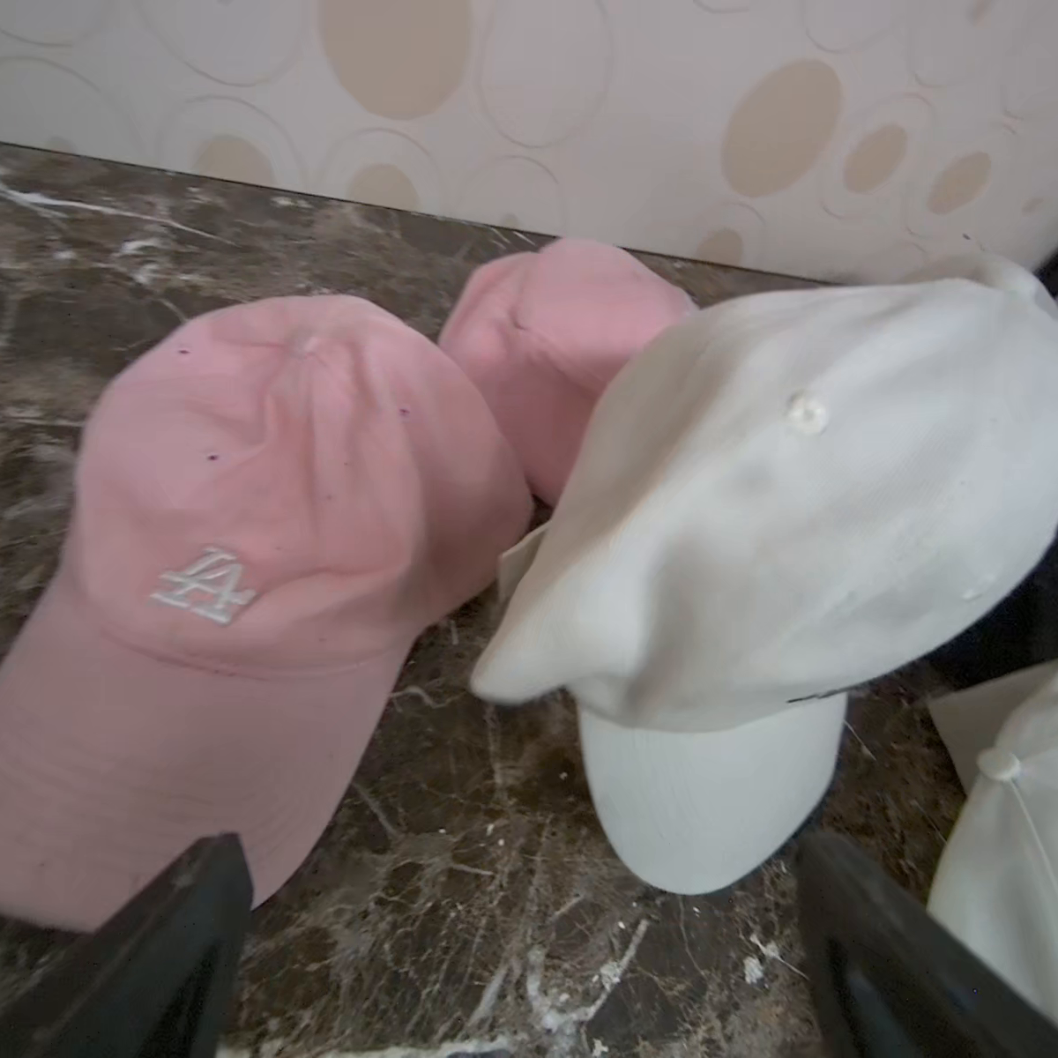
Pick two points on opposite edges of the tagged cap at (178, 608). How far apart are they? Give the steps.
True size ~ 13.1 cm
Edges: (68, 534), (369, 737)
Size in pixels = sqrt((369 - 68)**2 + (737 - 534)**2) = 363 px
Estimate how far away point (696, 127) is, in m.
0.507
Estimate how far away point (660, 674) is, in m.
0.135
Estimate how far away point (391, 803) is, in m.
0.242
